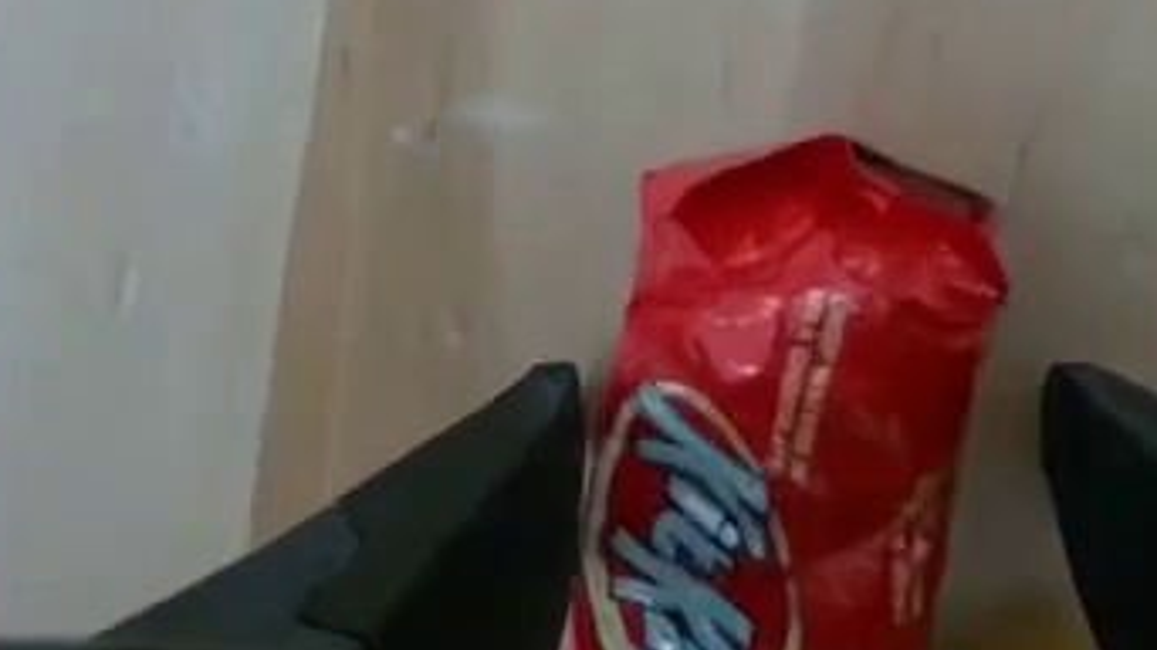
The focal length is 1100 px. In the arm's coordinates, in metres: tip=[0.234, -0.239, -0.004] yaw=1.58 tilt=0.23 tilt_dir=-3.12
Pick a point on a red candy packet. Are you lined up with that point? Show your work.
Red candy packet: pixel (820, 272)
Going straight down, the gripper lands at: (821, 412)
Error right in the image ≈ -0.002 m
Error up in the image ≈ 0.017 m
Image right, in the arm's axes = (cos(yaw), sin(yaw)) = (cos(1.58), sin(1.58)) = (-0.009, 1.000)
Image up, in the arm's axes = (-sin(yaw), cos(yaw)) = (-1.000, -0.009)
Move = error right × image right + error up × image up = -0.002 × (-0.009, 1.000) + 0.017 × (-1.000, -0.009) = (-0.017, -0.002) m
Target = tip + move = (0.234, -0.239) + (-0.017, -0.002) = (0.217, -0.241) m
Length of the move = √((-0.017)² + (-0.002)²) = 0.017 m
Lined up (within 0.02 m)? 0.017 < 0.02, so yes
